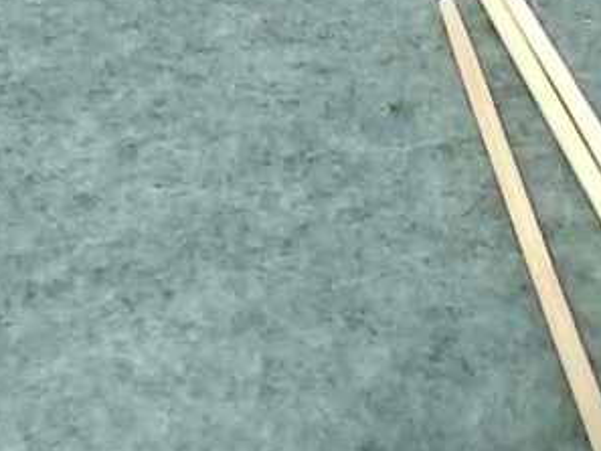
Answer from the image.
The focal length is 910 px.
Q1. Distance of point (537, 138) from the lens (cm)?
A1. 23.8

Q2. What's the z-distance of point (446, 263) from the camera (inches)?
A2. 8.5

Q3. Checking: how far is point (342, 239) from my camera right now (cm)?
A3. 22.2

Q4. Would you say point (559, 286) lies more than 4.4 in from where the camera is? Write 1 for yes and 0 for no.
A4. 1

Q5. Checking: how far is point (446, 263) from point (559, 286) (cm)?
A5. 2.7

